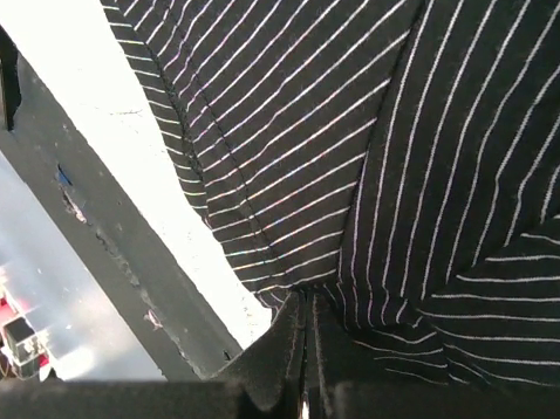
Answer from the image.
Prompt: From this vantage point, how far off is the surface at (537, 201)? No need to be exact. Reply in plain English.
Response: From the viewpoint of this photo, the surface at (537, 201) is 8 centimetres away.

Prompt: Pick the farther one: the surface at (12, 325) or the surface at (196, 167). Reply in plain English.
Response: Between the surface at (196, 167) and the surface at (12, 325), the one that lies farther from the camera is the surface at (12, 325).

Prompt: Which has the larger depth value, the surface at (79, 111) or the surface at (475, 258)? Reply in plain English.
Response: Of the surface at (79, 111) and the surface at (475, 258), the one with the larger depth is the surface at (79, 111).

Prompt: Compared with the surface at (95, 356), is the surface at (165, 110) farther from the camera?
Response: no

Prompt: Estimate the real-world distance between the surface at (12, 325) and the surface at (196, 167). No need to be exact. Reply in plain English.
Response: The segment joining the surface at (12, 325) and the surface at (196, 167) has a length of 60 centimetres.

